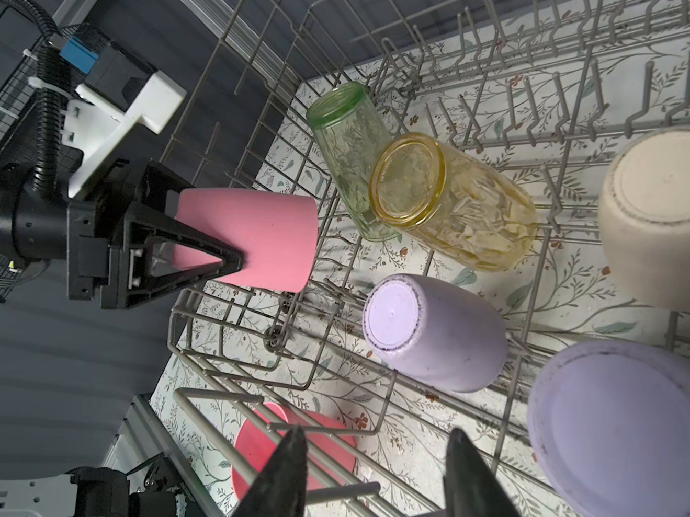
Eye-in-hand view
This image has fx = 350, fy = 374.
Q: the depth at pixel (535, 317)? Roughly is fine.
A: 30 cm.
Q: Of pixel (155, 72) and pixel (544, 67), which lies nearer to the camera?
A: Pixel (155, 72).
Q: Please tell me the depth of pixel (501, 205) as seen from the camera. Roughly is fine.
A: 25 cm.
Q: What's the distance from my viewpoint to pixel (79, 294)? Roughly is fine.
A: 24 cm.
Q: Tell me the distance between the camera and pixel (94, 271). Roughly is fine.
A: 23 cm.
